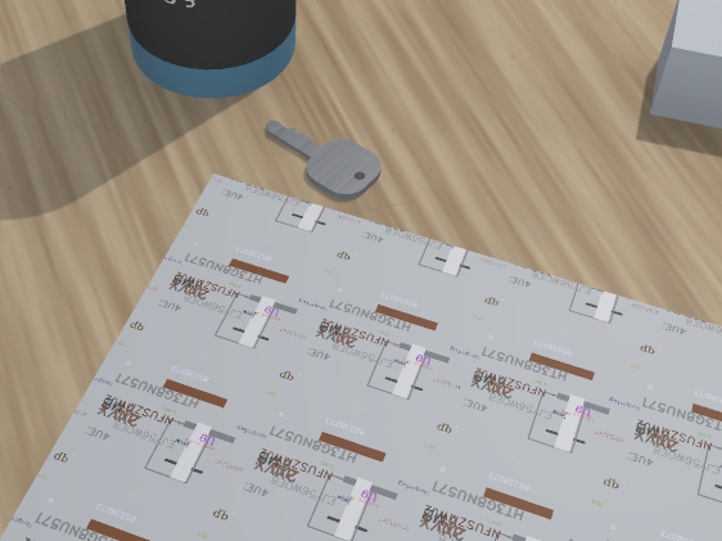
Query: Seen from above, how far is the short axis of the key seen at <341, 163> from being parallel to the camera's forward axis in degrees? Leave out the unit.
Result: 38
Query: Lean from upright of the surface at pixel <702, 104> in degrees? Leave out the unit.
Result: 0
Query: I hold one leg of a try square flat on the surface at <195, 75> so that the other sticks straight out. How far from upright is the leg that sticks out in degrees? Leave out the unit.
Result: 89
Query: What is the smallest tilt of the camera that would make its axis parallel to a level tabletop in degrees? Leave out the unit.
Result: 52
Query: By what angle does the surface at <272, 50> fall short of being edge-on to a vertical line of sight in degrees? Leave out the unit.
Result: 1
